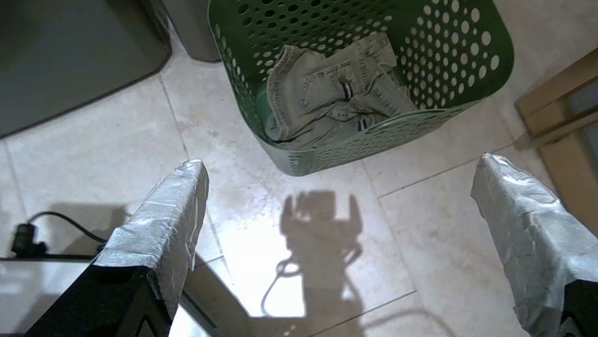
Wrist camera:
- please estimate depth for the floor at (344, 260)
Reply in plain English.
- The depth at the floor at (344, 260) is 0.748 metres.
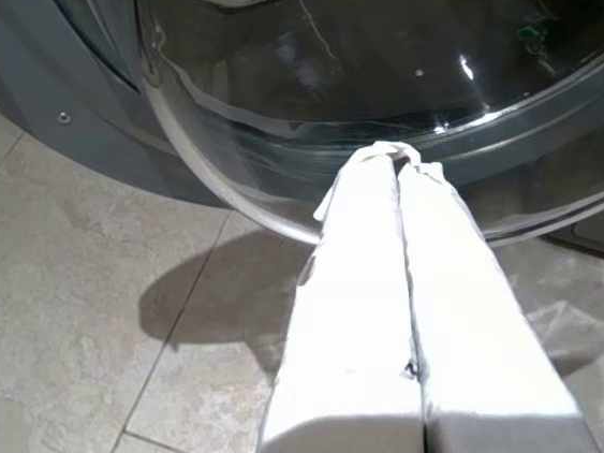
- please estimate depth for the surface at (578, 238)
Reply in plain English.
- The depth at the surface at (578, 238) is 0.879 metres.
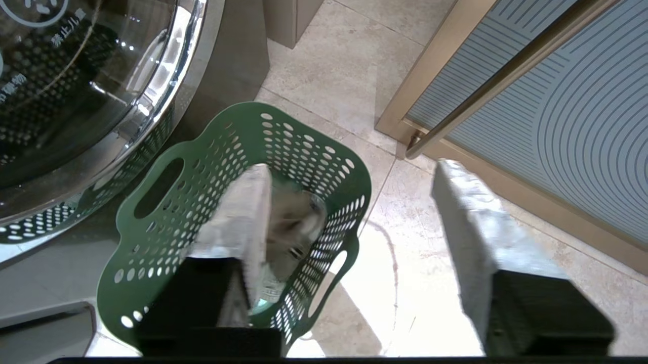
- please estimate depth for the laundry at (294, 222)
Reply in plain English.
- The depth at the laundry at (294, 222) is 0.712 metres.
